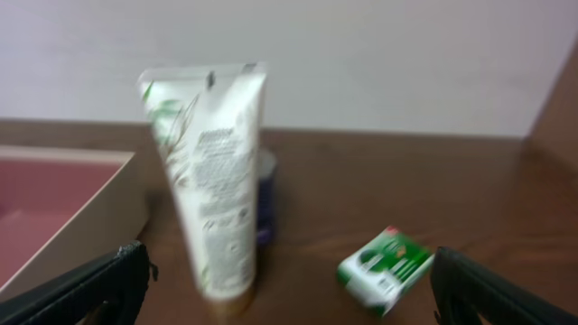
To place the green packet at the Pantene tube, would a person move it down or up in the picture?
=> Up.
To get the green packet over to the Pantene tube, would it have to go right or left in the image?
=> Left.
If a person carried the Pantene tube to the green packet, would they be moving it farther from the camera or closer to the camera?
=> Farther.
